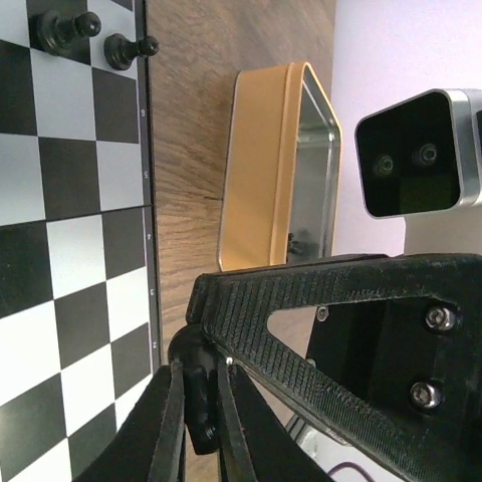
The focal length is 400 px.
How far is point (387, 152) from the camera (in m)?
0.152
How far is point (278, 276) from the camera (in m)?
0.100
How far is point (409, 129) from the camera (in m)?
0.144
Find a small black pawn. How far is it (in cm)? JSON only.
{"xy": [119, 50], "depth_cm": 17.7}
